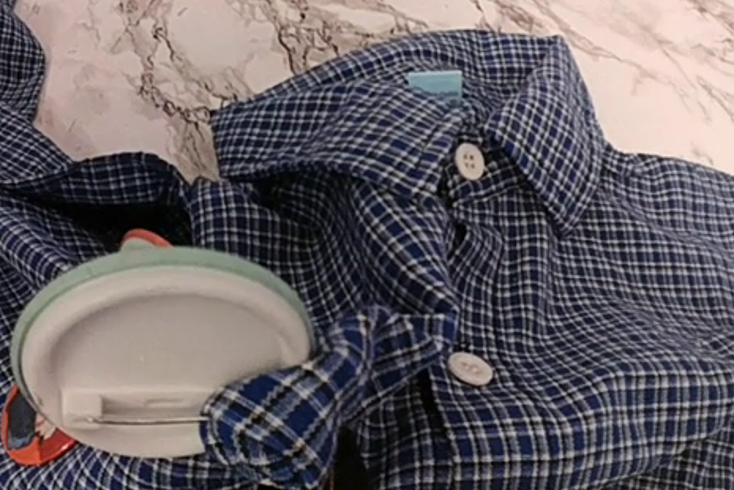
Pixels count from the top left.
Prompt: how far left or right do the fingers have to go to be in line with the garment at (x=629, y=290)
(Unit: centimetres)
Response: right 11.8

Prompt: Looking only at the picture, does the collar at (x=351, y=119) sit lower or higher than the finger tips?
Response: higher

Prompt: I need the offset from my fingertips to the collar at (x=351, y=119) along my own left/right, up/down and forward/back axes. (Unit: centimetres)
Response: right 1.7, up 3.2, forward 9.8

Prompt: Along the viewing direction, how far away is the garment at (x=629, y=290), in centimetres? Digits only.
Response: 16.5

